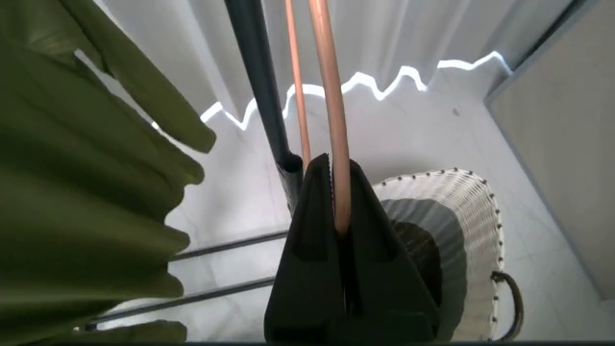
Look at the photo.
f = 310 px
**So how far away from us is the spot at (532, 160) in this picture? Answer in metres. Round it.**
1.11 metres

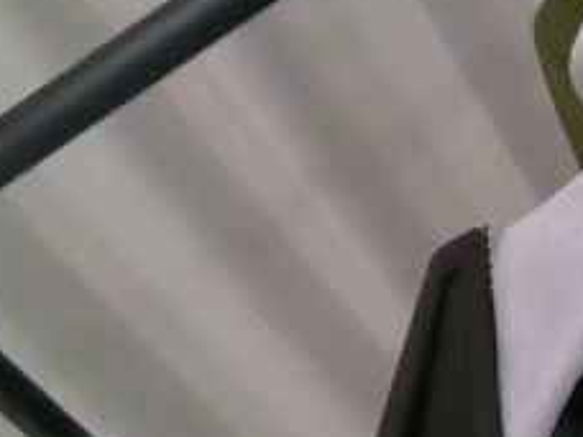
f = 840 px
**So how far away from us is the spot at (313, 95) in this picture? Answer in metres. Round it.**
0.98 metres

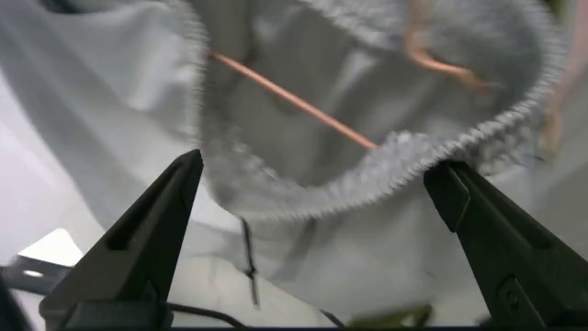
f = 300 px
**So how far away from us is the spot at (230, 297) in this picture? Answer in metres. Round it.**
1.02 metres

